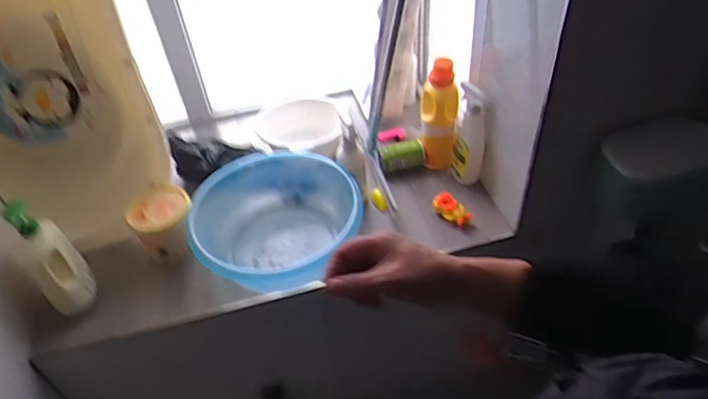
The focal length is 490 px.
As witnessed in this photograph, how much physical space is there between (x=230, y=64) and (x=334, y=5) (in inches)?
14.03

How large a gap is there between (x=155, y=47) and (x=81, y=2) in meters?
0.340

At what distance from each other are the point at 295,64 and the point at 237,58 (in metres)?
0.174

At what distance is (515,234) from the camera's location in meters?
1.108

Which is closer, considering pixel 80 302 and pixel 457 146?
pixel 80 302

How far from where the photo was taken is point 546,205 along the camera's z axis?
109.5 cm

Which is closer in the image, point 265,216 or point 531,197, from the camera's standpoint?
point 531,197

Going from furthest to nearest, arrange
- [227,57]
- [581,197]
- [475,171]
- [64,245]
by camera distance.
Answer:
[227,57] > [475,171] > [581,197] > [64,245]

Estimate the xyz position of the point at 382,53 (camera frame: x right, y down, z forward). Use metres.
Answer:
(0.074, -0.378, 1.280)

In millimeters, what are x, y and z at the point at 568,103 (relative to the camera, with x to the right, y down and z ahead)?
(492, -219, 1132)

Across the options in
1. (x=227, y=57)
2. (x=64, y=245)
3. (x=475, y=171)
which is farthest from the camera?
(x=227, y=57)

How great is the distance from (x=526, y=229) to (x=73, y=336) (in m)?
0.980

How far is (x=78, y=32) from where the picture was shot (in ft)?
3.528

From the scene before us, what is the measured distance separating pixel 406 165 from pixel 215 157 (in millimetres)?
487

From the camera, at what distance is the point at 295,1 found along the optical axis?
1396 mm

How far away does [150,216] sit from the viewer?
1.053 metres

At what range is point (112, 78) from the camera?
1.082 m

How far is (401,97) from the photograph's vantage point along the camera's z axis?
1.439 metres

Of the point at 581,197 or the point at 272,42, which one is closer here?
the point at 581,197

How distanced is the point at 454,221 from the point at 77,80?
938mm

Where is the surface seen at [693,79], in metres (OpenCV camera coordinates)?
(0.723, -0.256, 1.048)

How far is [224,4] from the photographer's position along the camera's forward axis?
1342 millimetres

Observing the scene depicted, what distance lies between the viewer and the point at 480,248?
111.7cm
